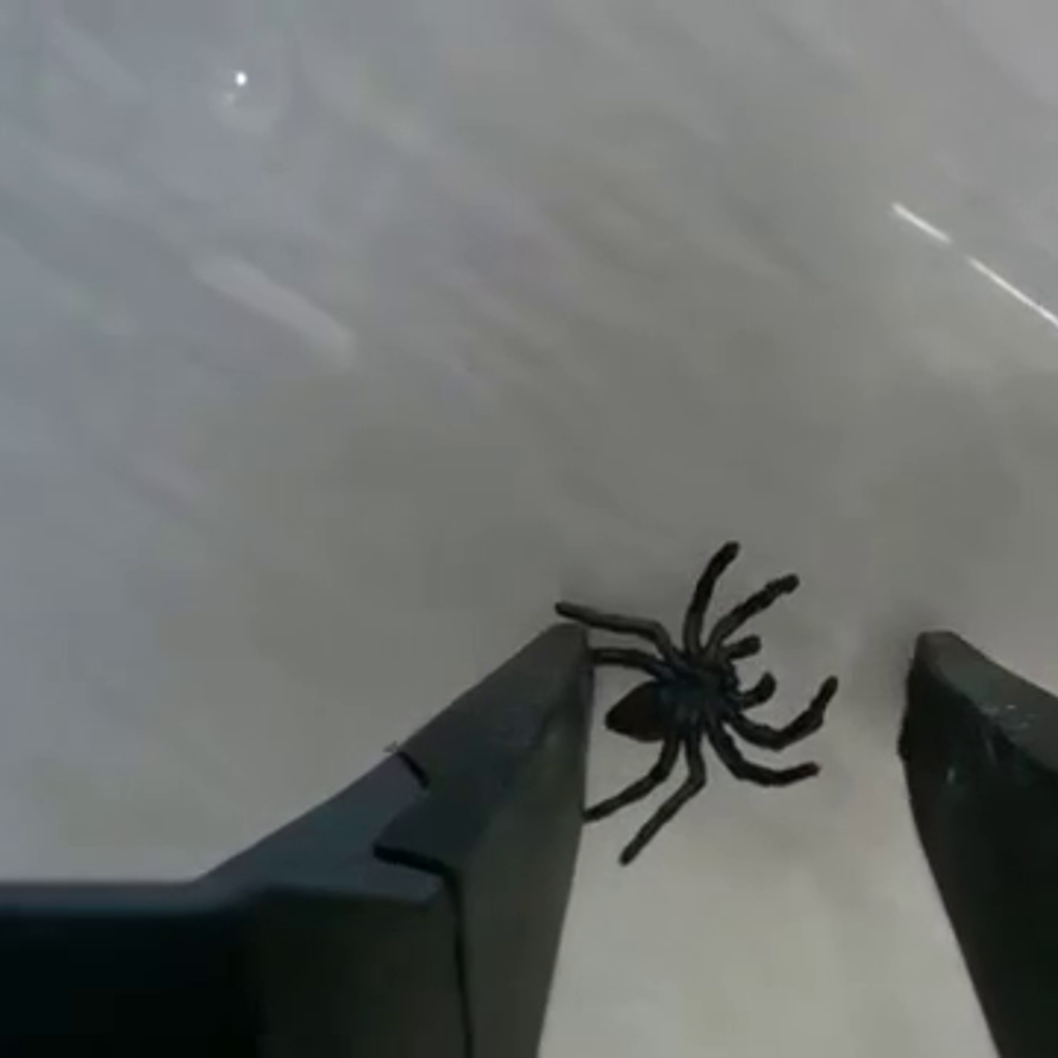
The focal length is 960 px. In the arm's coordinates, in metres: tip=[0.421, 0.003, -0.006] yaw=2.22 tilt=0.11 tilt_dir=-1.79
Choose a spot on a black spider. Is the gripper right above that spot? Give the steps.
Black spider: at (683, 709)
Going straight down, the gripper lands at: (768, 692)
Error right in the image ~ -0.009 m
Error up in the image ~ 0.000 m
Image right, in the arm's axes = (cos(yaw), sin(yaw)) = (cos(2.22), sin(2.22)) = (-0.605, 0.797)
Image up, in the arm's axes = (-sin(yaw), cos(yaw)) = (-0.797, -0.605)
Move = error right * image right + error up * image up = -0.009 * (-0.605, 0.797) + 0.000 * (-0.797, -0.605) = (0.005, -0.007) m
Target = tip + move = (0.421, 0.003) + (0.005, -0.007) = (0.426, -0.004) m
Distance to move = sqrt(0.005**2 + (-0.007)**2) = 0.009 m
Lined up (within 0.02 m)? 0.009 < 0.02, so yes
